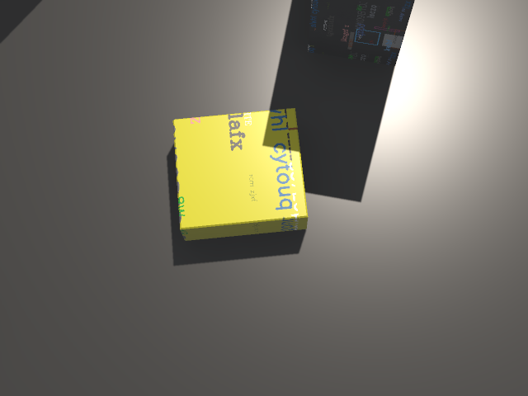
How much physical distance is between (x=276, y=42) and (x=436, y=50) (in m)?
0.107

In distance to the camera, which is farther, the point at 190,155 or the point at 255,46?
the point at 255,46

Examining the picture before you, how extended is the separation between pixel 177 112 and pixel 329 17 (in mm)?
116

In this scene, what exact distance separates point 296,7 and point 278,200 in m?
0.150

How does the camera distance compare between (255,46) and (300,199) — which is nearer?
(300,199)

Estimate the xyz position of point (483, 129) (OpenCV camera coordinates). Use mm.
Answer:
(142, -44, 519)

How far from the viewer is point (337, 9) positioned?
482 mm

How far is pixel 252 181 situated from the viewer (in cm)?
48.2

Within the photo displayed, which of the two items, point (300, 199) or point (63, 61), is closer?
point (300, 199)

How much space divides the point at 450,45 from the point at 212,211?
201mm

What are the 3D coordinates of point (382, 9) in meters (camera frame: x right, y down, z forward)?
(0.070, -0.111, 0.473)

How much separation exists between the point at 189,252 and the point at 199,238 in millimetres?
10

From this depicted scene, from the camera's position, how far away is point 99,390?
0.473 meters

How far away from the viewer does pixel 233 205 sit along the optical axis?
47.8 cm

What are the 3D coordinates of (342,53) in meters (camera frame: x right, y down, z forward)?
(0.052, -0.096, 0.531)

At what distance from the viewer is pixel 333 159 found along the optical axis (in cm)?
51.5

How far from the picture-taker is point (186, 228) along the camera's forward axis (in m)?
0.474

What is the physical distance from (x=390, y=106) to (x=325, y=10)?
0.266ft

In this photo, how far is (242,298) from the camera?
48.8cm

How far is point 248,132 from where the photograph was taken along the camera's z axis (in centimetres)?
49.2

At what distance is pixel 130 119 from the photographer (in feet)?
1.726
